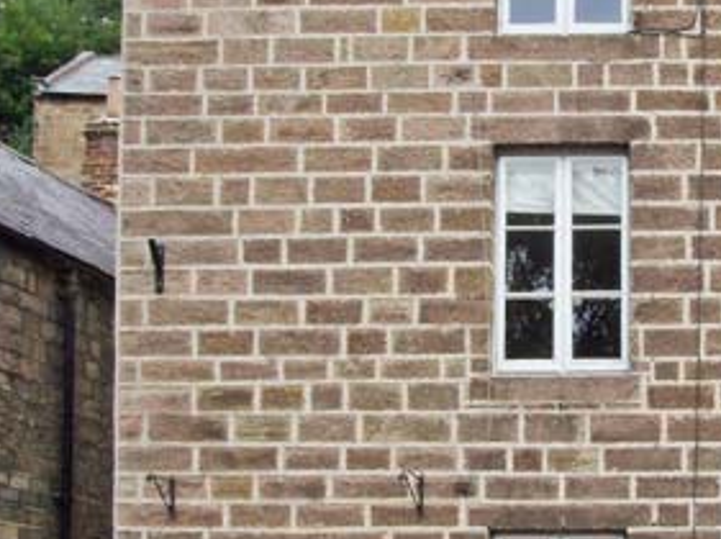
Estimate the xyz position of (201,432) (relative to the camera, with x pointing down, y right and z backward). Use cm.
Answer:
(117, -113, -1219)

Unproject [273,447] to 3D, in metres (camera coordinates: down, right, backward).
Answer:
(1.27, -0.62, -12.11)

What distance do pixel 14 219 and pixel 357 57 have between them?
4.62 metres

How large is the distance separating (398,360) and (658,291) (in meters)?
1.92

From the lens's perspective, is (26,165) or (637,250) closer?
(637,250)

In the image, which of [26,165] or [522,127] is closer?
[522,127]

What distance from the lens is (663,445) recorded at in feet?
38.6

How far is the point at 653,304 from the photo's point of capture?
1194 centimetres

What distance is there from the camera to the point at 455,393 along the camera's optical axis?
39.3ft

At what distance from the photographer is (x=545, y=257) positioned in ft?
40.0

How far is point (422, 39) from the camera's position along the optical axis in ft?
40.5

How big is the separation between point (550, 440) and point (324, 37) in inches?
133

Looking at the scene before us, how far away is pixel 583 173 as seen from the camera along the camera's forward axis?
40.2ft

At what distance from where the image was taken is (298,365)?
12159 mm

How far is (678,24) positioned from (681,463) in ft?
10.5

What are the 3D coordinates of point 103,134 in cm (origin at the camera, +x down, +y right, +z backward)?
(-177, -336, -2256)

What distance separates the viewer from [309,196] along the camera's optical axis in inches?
485

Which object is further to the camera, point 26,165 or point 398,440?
point 26,165

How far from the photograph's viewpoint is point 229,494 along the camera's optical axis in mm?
12115

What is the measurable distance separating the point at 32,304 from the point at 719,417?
6867mm

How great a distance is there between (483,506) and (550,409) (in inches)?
32.9
